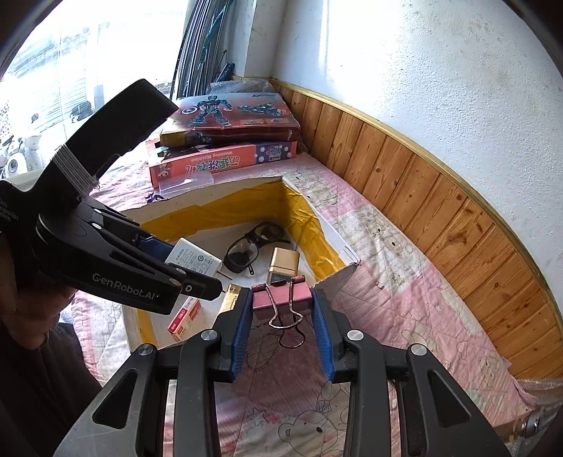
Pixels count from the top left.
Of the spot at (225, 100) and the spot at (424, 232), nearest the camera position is the spot at (424, 232).
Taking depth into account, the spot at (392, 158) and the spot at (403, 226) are 19.4 centimetres apart.
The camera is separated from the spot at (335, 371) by 6.4 centimetres.
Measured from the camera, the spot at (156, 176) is 47.5 centimetres away.
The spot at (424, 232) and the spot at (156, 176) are 72.1 centimetres apart.
